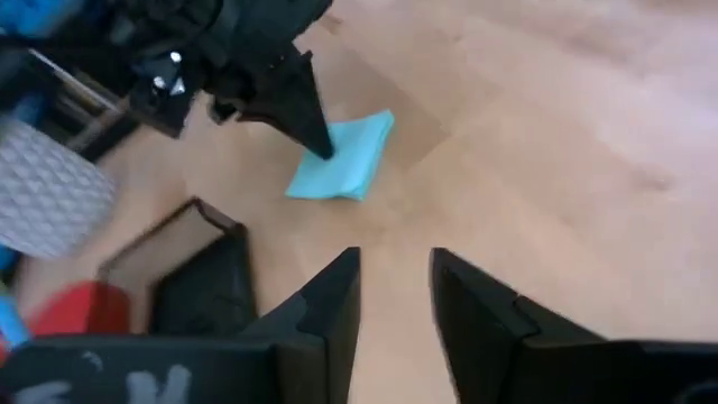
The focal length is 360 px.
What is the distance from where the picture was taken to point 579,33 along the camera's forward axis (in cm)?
25.5

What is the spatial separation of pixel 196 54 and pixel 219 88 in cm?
3.2

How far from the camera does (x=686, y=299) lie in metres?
0.148

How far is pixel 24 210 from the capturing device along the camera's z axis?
0.397 m

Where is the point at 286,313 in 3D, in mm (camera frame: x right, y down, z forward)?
(-14, 20, 67)

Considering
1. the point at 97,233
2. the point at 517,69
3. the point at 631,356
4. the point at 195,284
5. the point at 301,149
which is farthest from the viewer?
the point at 97,233

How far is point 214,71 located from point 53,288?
35.5cm

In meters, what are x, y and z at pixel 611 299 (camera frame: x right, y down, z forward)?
(0.111, 0.041, 0.160)

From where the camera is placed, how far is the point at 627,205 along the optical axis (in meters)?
0.178

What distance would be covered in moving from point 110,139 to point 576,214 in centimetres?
66.2

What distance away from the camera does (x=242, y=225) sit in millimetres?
308

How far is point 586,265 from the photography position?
0.172 meters

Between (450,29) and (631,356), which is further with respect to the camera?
(450,29)

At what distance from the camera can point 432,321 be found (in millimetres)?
192

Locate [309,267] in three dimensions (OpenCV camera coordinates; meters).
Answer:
(-0.037, 0.043, 0.253)

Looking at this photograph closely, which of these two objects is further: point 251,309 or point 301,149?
point 301,149

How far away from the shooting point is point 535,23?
281mm

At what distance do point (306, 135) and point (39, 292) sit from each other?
0.390 metres

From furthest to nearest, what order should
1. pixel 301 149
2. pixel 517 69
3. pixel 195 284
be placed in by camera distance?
pixel 301 149, pixel 195 284, pixel 517 69

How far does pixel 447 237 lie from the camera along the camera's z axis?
0.216 meters

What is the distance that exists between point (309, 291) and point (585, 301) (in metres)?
0.145
